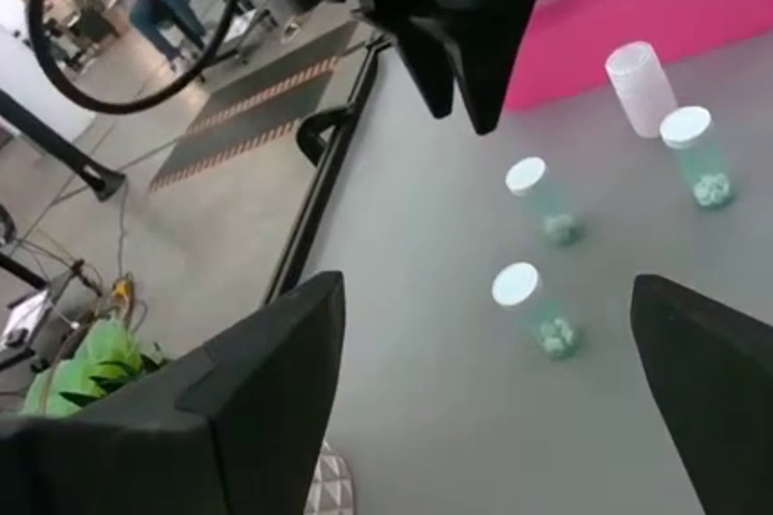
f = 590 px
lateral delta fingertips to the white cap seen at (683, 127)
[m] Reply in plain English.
Roughly 0.119 m right.
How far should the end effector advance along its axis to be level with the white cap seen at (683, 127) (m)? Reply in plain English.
Approximately 0.207 m.
